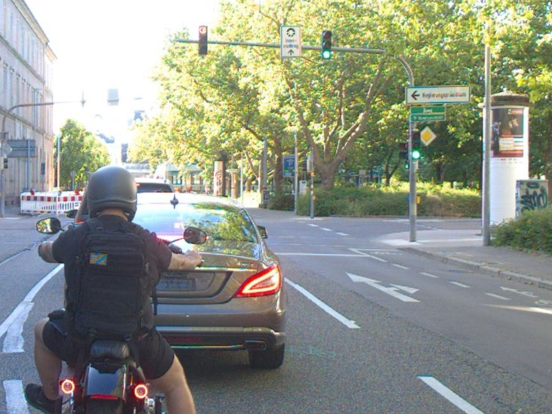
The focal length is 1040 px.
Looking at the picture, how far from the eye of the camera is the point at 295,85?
195ft

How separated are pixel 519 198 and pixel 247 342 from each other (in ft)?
69.1

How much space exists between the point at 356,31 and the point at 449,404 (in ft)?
140

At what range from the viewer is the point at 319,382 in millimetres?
8365

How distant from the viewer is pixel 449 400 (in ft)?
25.7

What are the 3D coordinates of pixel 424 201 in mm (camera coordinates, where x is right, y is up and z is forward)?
(7381, 245, 53326)

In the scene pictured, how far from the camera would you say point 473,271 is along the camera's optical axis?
21.3 m

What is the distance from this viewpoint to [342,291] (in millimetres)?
15767

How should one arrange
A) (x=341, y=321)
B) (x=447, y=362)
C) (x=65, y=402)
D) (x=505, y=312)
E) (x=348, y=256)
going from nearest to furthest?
1. (x=65, y=402)
2. (x=447, y=362)
3. (x=341, y=321)
4. (x=505, y=312)
5. (x=348, y=256)

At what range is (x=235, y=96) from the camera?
7094 cm

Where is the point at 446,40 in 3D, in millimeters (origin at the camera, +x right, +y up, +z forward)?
(8346, 7833, 52473)

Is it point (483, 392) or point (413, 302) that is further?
point (413, 302)

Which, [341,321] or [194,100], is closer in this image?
[341,321]

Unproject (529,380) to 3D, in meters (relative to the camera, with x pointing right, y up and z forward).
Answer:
(2.06, -1.36, 8.90)

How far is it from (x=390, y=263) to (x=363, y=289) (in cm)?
626

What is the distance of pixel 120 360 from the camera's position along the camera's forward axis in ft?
14.9

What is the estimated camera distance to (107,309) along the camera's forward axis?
485 cm

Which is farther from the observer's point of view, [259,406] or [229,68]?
[229,68]

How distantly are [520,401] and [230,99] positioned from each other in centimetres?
6326

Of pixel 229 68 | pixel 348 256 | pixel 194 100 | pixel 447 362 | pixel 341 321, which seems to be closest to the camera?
pixel 447 362

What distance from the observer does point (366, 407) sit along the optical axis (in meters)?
7.49

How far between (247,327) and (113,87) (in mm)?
44517

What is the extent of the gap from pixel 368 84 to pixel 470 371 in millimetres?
49704
